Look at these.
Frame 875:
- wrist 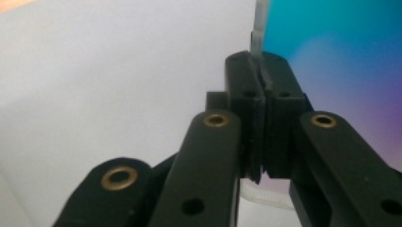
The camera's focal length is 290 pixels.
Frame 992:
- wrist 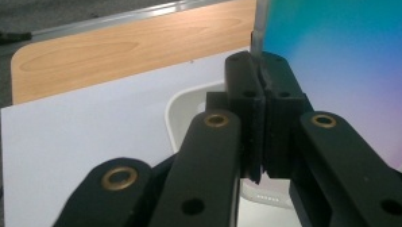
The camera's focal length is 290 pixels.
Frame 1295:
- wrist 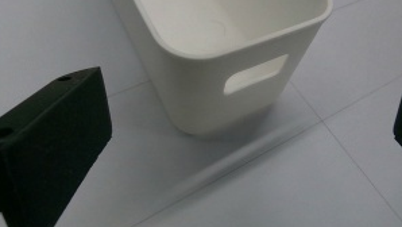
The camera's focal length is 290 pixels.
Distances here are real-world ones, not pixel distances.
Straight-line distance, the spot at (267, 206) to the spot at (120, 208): 9.1 cm.
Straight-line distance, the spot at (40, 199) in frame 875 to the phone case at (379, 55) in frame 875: 24.6 cm.
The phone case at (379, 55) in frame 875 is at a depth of 10.6 cm.
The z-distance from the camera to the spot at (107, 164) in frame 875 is 7.1 cm.
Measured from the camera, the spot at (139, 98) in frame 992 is 32.0 cm away.
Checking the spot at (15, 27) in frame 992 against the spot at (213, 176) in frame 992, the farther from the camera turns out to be the spot at (15, 27) in frame 992.
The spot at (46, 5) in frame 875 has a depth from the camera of 33.3 cm.
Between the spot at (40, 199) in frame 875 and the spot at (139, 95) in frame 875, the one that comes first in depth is the spot at (40, 199) in frame 875.
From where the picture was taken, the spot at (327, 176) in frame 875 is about 6.1 cm away.
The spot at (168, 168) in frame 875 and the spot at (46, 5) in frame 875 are 32.9 cm apart.
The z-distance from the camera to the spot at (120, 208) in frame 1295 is 18.5 cm.
